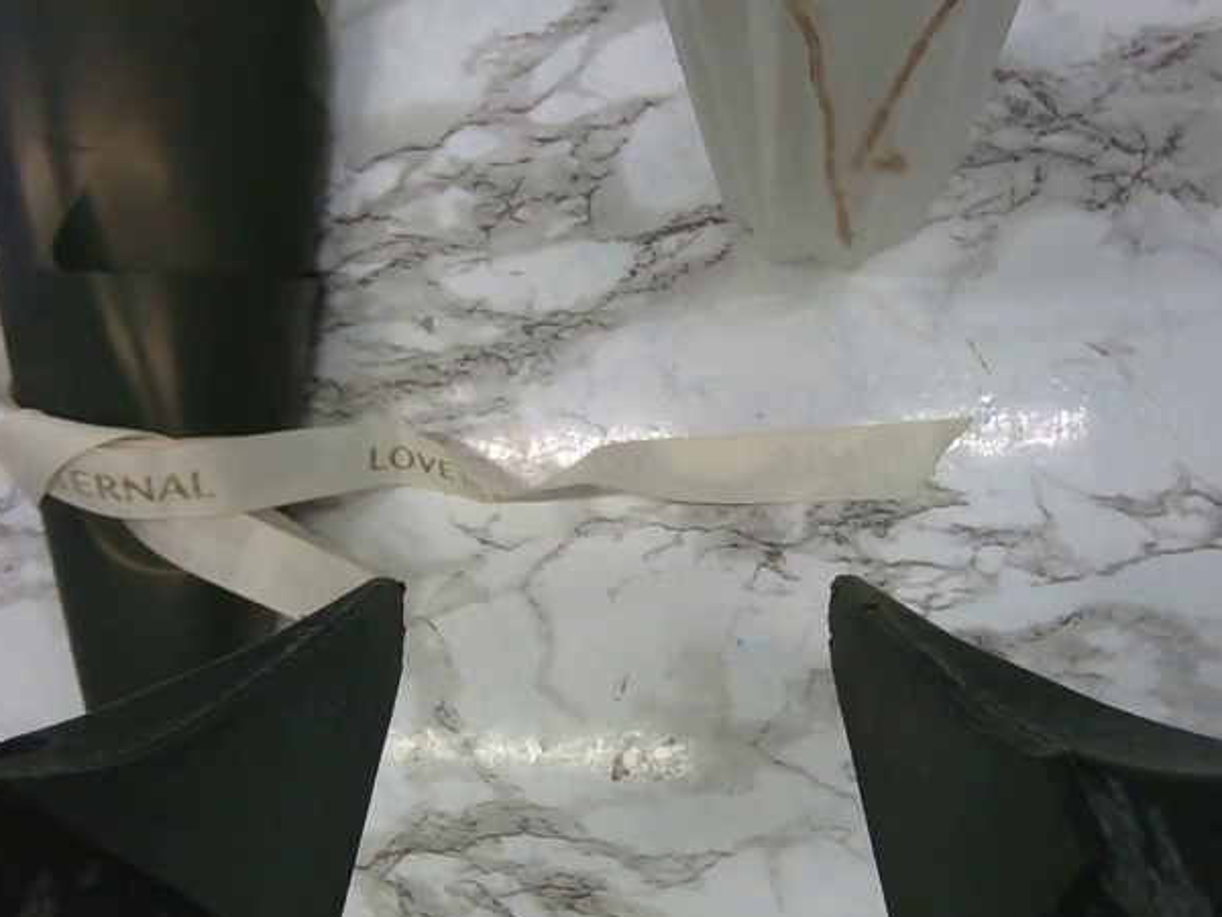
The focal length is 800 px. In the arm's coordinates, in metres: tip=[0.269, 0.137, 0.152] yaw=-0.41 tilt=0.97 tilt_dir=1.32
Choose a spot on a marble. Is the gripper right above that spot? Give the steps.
Marble: at (620, 789)
Where the gripper would land: (717, 578)
Error right in the image: about -0.037 m
Error up in the image: about -0.076 m
Image right, in the arm's axes = (cos(yaw), sin(yaw)) = (cos(-0.41), sin(-0.41)) = (0.917, -0.399)
Image up, in the arm's axes = (-sin(yaw), cos(yaw)) = (0.399, 0.917)
Move = error right * image right + error up * image up = -0.037 * (0.917, -0.399) + (-0.076) * (0.399, 0.917) = (-0.064, -0.055) m
Goal = tip + move = (0.269, 0.137) + (-0.064, -0.055) = (0.205, 0.082) m
Length of the move = sqrt((-0.064)^2 + (-0.055)^2) = 0.084 m
Lined up (within 0.02 m)? 0.084 >= 0.02, so no
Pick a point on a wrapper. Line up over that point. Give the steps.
Wrapper: at (836, 106)
Where the gripper would land: (717, 578)
Error right in the image: about 0.044 m
Error up in the image: about 0.097 m
Image right, in the arm's axes = (cos(yaw), sin(yaw)) = (cos(-0.41), sin(-0.41)) = (0.917, -0.399)
Image up, in the arm's axes = (-sin(yaw), cos(yaw)) = (0.399, 0.917)
Move = error right * image right + error up * image up = 0.044 * (0.917, -0.399) + 0.097 * (0.399, 0.917) = (0.079, 0.071) m
Goal = tip + move = (0.269, 0.137) + (0.079, 0.071) = (0.348, 0.208) m
Length of the move = sqrt(0.079^2 + 0.071^2) = 0.106 m
Lined up before moving (within 0.02 m)? 0.106 >= 0.02, so no
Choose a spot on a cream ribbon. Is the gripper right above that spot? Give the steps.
Cream ribbon: at (198, 500)
Where the gripper would land: (717, 578)
Error right in the image: about -0.163 m
Error up in the image: about 0.028 m
Image right, in the arm's axes = (cos(yaw), sin(yaw)) = (cos(-0.41), sin(-0.41)) = (0.917, -0.399)
Image up, in the arm's axes = (-sin(yaw), cos(yaw)) = (0.399, 0.917)
Move = error right * image right + error up * image up = -0.163 * (0.917, -0.399) + 0.028 * (0.399, 0.917) = (-0.138, 0.091) m
Goal = tip + move = (0.269, 0.137) + (-0.138, 0.091) = (0.131, 0.228) m
Length of the move = sqrt((-0.138)^2 + 0.091^2) = 0.165 m
Lined up (within 0.02 m)? 0.165 >= 0.02, so no
